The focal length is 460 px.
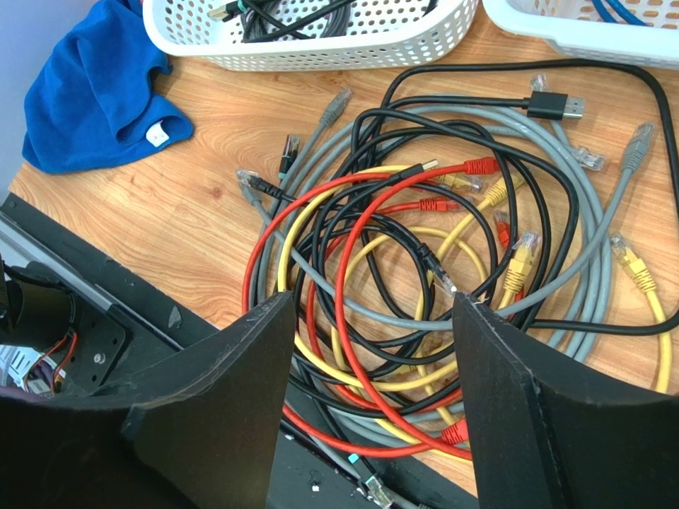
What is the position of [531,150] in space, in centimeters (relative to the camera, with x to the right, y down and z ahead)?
(15.5, -8.4, 35.7)

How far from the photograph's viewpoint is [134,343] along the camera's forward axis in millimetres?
471

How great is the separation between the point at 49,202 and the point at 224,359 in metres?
0.622

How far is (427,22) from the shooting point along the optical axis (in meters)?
0.331

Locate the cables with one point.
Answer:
(415,249)

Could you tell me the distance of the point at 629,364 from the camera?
0.287 metres

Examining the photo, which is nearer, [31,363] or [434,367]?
[434,367]

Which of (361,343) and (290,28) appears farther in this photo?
(290,28)

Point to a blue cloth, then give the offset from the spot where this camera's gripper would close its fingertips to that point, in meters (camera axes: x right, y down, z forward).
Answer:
(97, 85), offset (-0.308, -0.226, 0.432)

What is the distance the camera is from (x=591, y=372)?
7.9 cm

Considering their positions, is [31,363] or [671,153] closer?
[671,153]

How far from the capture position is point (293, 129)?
0.470 m

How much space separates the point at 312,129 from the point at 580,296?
0.292m

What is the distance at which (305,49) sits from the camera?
1.255 ft

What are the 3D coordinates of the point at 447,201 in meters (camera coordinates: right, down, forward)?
(0.087, -0.043, 0.362)

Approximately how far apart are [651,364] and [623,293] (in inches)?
1.96

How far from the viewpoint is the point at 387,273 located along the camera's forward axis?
0.380 metres

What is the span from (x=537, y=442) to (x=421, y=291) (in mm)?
280

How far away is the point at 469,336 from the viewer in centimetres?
11.9
